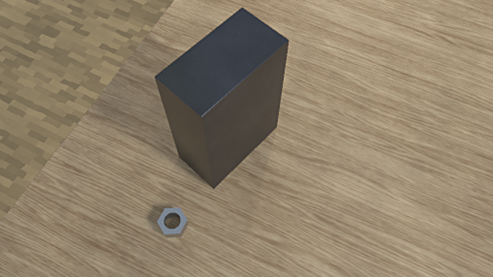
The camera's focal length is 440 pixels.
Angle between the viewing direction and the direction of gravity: 27°
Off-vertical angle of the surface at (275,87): 0°
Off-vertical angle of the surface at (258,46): 90°
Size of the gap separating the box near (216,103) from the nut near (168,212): 5.9 cm
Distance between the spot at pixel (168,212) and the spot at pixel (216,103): 23.4 cm
